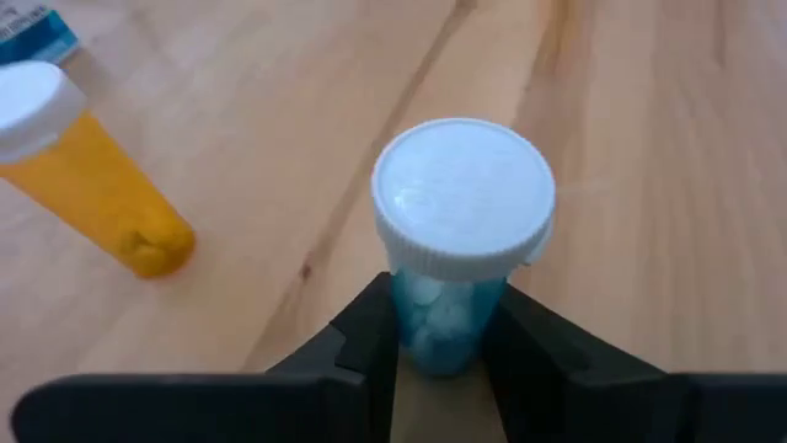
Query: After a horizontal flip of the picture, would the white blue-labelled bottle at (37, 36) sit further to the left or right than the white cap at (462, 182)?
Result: right
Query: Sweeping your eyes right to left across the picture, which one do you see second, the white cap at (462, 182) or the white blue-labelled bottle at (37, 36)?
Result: the white blue-labelled bottle
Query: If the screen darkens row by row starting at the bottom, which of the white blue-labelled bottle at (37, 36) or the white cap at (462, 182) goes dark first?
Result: the white cap
